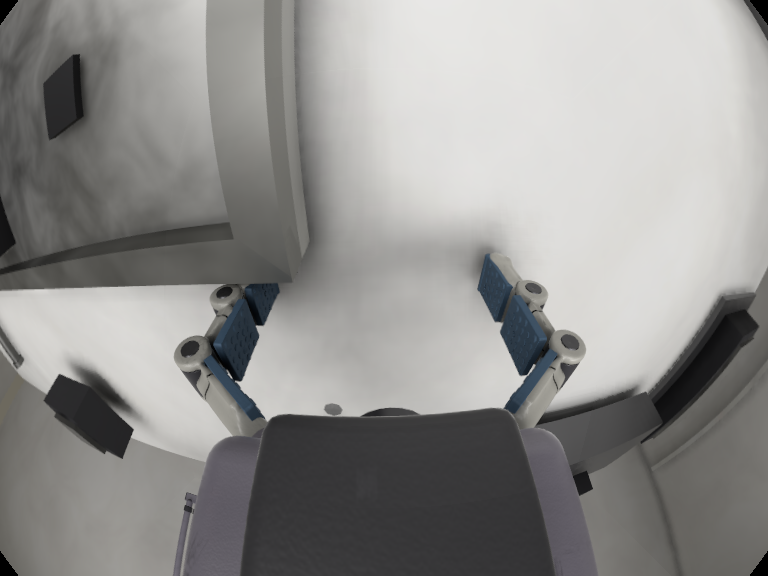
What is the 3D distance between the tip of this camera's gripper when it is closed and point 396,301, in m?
0.030

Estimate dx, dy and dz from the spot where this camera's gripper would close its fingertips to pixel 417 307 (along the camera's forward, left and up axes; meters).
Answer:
(0.027, -0.023, -0.020)

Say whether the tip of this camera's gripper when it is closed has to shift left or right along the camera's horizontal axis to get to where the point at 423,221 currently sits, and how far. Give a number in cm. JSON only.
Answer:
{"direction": "right", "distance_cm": 2.2}

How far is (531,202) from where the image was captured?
0.127 meters

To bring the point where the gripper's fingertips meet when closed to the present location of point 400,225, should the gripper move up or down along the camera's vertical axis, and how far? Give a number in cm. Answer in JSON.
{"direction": "up", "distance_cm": 2.2}

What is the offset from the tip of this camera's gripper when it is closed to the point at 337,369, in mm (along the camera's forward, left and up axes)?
(61, 32, -69)

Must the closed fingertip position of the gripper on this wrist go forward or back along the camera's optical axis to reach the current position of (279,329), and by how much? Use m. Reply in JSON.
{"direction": "forward", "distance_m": 0.035}

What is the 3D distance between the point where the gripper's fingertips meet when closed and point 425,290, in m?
0.034

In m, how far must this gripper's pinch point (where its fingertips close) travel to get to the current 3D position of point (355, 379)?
0.107

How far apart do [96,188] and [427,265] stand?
19.1 centimetres

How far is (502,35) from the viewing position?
79 mm

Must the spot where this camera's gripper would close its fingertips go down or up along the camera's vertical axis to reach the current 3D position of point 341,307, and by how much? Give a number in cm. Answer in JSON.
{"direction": "down", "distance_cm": 2.0}

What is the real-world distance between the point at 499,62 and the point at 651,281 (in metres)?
0.214

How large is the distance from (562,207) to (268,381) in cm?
24.4

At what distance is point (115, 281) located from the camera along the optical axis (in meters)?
0.100

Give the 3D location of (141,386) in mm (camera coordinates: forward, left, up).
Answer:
(234, 292, -119)

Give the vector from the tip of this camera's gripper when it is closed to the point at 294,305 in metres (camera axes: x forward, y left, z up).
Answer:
(0.023, 0.051, -0.019)

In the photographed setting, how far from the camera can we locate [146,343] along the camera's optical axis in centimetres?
18.6

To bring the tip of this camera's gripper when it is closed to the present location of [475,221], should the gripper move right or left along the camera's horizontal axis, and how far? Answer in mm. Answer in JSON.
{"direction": "right", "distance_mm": 49}

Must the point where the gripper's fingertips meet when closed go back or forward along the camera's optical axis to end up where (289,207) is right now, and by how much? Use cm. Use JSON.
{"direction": "back", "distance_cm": 4.1}
